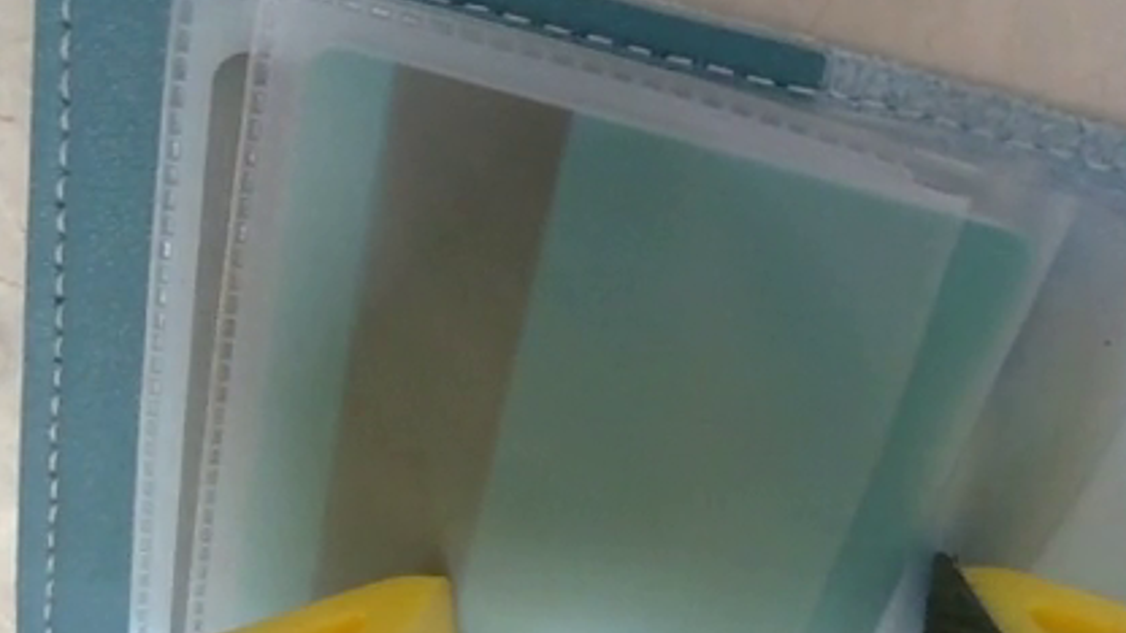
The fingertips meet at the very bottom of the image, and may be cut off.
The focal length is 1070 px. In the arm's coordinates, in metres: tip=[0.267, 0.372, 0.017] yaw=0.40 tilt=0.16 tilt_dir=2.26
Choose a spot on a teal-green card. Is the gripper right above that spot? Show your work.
Teal-green card: pixel (718, 385)
Spot straight below the gripper: (694, 626)
Offset right in the picture ≈ 0.002 m
Offset up in the picture ≈ 0.025 m
Picture right, in the arm's axes = (cos(yaw), sin(yaw)) = (cos(0.40), sin(0.40)) = (0.921, 0.389)
Picture up, in the arm's axes = (-sin(yaw), cos(yaw)) = (-0.389, 0.921)
Move = offset right · picture right + offset up · picture up = 0.002 · (0.921, 0.389) + 0.025 · (-0.389, 0.921) = (-0.008, 0.024) m
Goal = tip + move = (0.267, 0.372) + (-0.008, 0.024) = (0.259, 0.396) m
Length of the move = √((-0.008)² + 0.024²) = 0.025 m
Lined up (within 0.02 m)? 0.025 ≥ 0.02, so no
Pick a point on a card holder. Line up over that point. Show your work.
Card holder: pixel (96, 250)
Spot straight below the gripper: (694, 626)
Offset right in the picture ≈ -0.050 m
Offset up in the picture ≈ 0.034 m
Picture right, in the arm's axes = (cos(yaw), sin(yaw)) = (cos(0.40), sin(0.40)) = (0.921, 0.389)
Picture up, in the arm's axes = (-sin(yaw), cos(yaw)) = (-0.389, 0.921)
Move = offset right · picture right + offset up · picture up = -0.050 · (0.921, 0.389) + 0.034 · (-0.389, 0.921) = (-0.059, 0.012) m
Goal = tip + move = (0.267, 0.372) + (-0.059, 0.012) = (0.208, 0.384) m
Length of the move = √((-0.059)² + 0.012²) = 0.060 m
Lined up before moving (within 0.02 m)? 0.060 ≥ 0.02, so no
